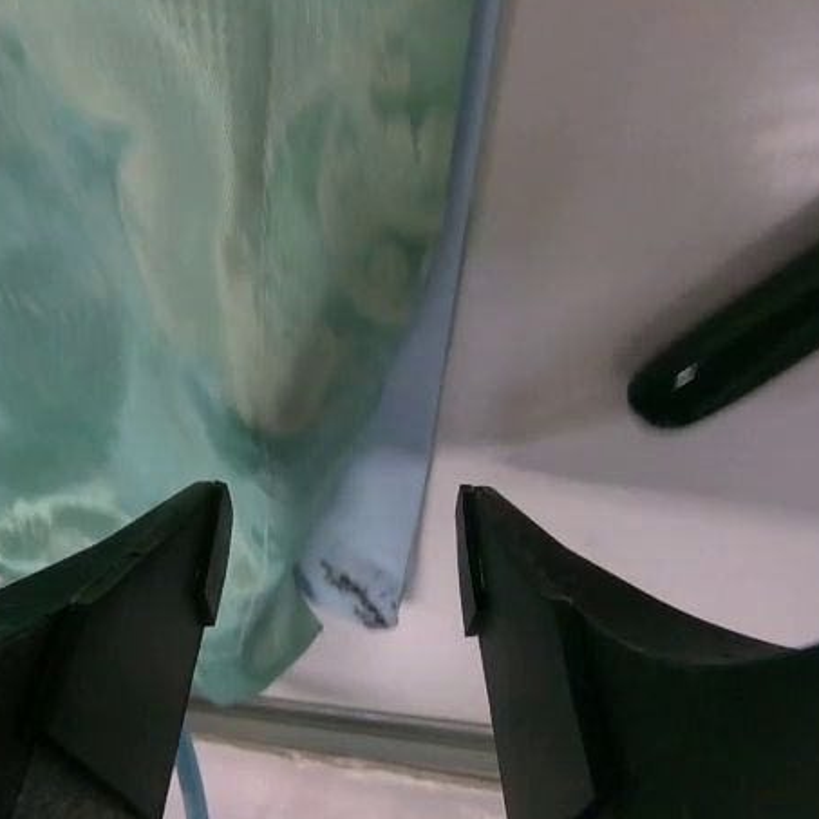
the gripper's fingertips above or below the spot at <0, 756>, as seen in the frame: Above.
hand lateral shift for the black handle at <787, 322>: 3 in to the right.
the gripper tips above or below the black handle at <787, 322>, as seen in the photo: Below.
